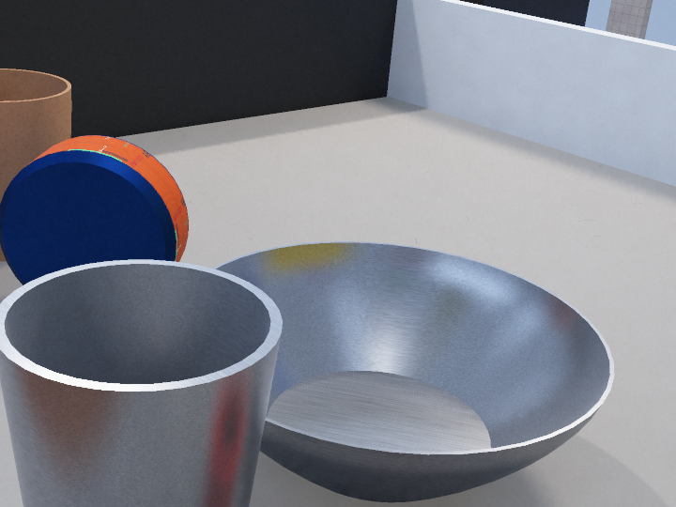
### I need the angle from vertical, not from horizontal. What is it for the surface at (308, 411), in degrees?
90

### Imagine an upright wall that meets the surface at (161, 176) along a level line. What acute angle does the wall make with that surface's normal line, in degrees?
48

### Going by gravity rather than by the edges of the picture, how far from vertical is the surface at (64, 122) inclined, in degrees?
2

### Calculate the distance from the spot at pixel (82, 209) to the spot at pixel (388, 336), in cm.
15.2

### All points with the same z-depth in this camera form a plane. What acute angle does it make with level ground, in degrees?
67

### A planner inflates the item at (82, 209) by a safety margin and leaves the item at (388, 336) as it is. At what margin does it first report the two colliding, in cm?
4.2

